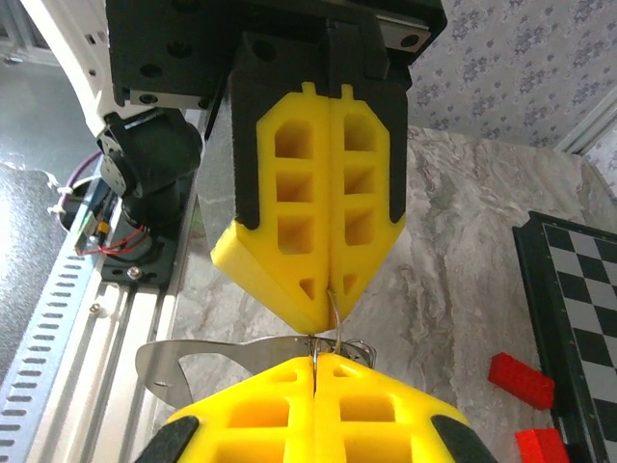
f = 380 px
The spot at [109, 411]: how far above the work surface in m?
About 0.000m.

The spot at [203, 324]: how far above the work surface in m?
About 0.000m.

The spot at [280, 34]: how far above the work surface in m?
About 0.339m.

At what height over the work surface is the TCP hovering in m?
About 0.296m.

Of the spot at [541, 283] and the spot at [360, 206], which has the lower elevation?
The spot at [541, 283].

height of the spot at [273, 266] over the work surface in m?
About 0.310m.

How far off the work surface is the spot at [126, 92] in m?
About 0.309m.

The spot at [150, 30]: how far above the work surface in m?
About 0.337m.

